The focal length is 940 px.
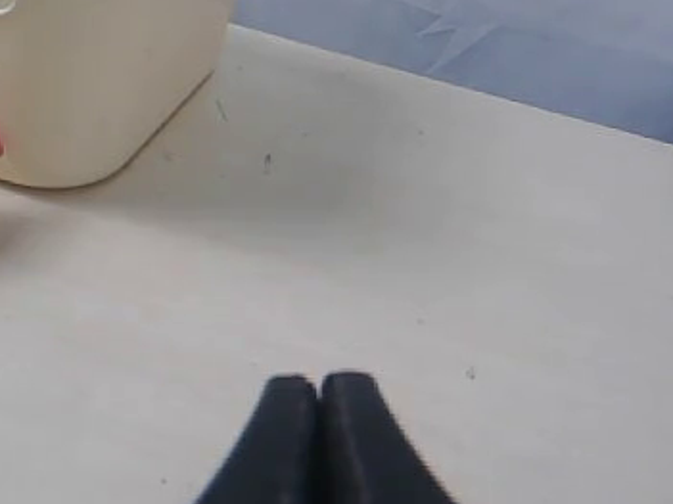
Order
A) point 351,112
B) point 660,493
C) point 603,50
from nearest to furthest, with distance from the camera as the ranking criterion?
point 660,493
point 351,112
point 603,50

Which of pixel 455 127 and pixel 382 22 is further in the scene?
pixel 382 22

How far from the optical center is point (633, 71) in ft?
2.488

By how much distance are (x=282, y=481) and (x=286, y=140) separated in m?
0.468

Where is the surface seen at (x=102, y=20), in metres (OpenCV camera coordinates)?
(-0.103, -0.102, 0.409)

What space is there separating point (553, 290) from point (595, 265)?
42mm

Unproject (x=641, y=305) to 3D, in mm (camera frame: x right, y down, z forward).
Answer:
(154, 27, 485)

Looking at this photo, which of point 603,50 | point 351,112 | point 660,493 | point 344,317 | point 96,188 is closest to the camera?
point 660,493

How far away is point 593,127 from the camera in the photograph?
65.9cm

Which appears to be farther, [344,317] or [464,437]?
[344,317]

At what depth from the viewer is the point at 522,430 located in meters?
0.391

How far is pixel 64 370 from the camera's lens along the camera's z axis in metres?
0.363

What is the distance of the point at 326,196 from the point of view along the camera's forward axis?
508 millimetres

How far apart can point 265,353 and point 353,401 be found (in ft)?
0.951

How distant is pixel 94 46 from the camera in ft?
1.365

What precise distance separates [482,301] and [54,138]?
0.217 m

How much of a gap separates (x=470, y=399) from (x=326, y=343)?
6.4cm

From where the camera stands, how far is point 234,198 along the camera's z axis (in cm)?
48.7

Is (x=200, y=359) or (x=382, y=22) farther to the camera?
(x=382, y=22)

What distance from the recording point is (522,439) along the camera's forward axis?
1.269ft

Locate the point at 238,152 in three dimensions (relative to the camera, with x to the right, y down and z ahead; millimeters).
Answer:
(-55, -56, 526)

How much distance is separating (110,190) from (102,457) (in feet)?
0.560

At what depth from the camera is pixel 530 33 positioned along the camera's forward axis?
76.0 cm
